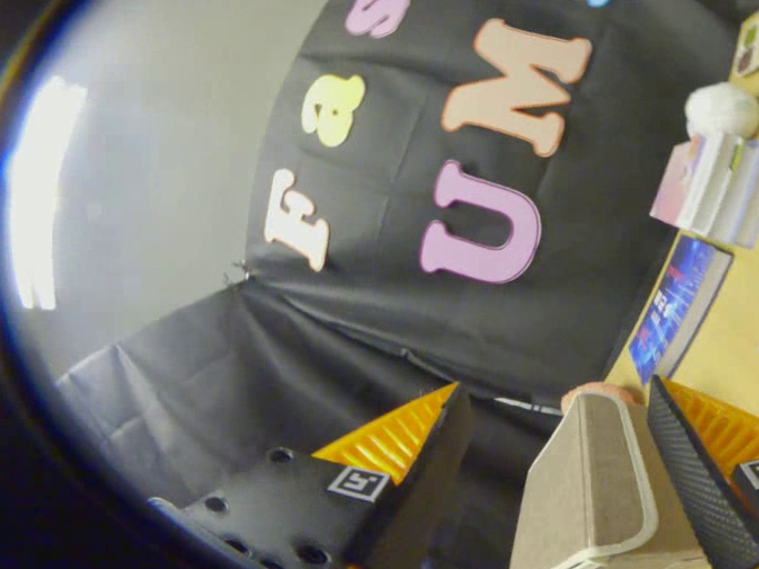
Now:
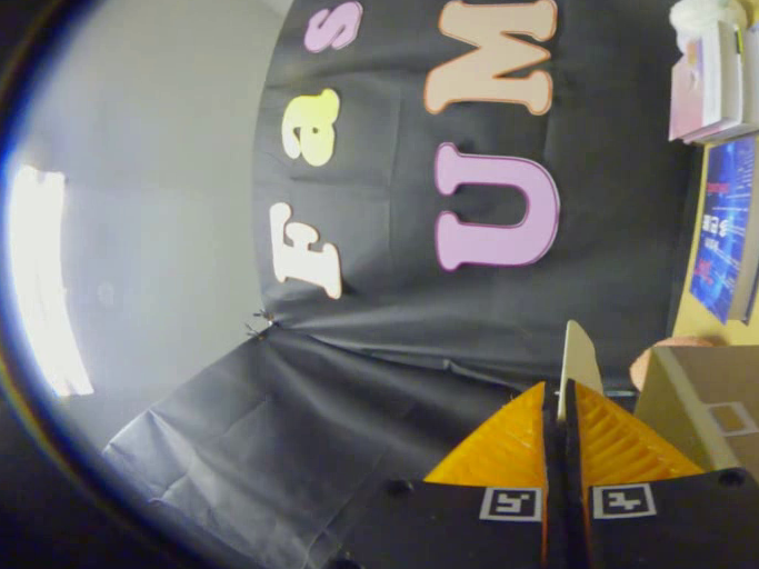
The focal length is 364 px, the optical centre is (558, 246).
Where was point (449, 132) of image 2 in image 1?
[458, 150]
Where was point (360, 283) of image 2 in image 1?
[342, 262]
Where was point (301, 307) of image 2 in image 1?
[281, 268]
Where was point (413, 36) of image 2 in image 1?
[449, 44]
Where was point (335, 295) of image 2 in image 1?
[316, 267]
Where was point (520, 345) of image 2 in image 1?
[474, 351]
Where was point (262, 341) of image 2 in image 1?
[237, 293]
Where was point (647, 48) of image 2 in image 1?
[662, 112]
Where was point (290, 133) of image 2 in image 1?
[311, 108]
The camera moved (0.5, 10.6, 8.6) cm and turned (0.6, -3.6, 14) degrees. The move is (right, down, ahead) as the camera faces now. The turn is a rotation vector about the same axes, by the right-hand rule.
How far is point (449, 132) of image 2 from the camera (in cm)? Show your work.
In image 1: (458, 150)
Lens distortion: too large to triangulate
Depth by eye ≈ 82.5 cm
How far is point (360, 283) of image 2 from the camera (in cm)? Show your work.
In image 1: (342, 262)
Lens distortion: too large to triangulate
Depth by eye ≈ 96.0 cm
